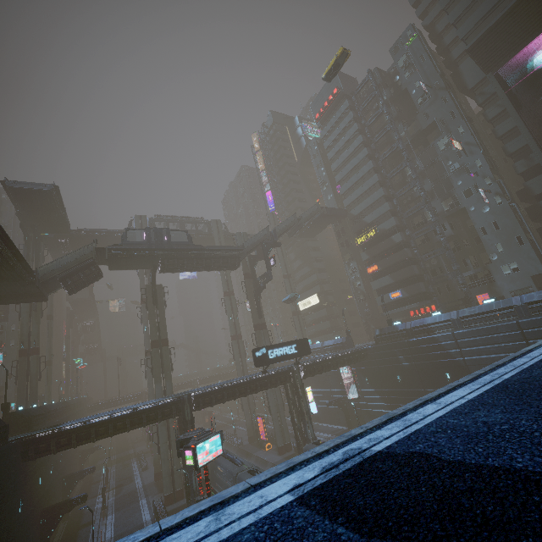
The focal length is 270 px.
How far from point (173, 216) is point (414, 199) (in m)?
48.5

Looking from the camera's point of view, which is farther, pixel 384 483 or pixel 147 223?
pixel 147 223

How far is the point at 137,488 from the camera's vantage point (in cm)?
3941

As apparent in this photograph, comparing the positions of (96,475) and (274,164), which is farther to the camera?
(274,164)

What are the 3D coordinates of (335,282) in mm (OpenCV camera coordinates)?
(16779, 2961, 70188)

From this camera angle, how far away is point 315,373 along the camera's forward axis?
35438mm

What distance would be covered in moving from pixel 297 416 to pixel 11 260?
1367 inches

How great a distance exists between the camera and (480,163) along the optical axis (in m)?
38.0

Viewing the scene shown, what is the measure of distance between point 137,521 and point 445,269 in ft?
170

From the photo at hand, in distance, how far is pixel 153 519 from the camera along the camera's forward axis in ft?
96.3

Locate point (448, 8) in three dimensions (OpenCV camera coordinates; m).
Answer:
(24.10, -35.72, 36.81)

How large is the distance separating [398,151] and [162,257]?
4409 centimetres

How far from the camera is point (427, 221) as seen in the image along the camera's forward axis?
44844 mm

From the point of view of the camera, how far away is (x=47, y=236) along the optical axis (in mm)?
45875

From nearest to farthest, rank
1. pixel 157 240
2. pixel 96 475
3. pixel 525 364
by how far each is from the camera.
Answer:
pixel 525 364 → pixel 157 240 → pixel 96 475

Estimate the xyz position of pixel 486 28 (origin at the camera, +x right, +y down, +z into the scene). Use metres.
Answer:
(26.32, -29.63, 33.09)

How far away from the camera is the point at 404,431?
4.77m

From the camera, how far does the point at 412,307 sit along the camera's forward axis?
44438 millimetres

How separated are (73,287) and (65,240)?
2336cm

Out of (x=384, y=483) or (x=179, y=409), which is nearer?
(x=384, y=483)

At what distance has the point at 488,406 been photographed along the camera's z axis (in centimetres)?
506

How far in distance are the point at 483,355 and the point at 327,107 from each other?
54823 millimetres

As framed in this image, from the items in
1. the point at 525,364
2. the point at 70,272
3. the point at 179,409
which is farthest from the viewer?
the point at 70,272
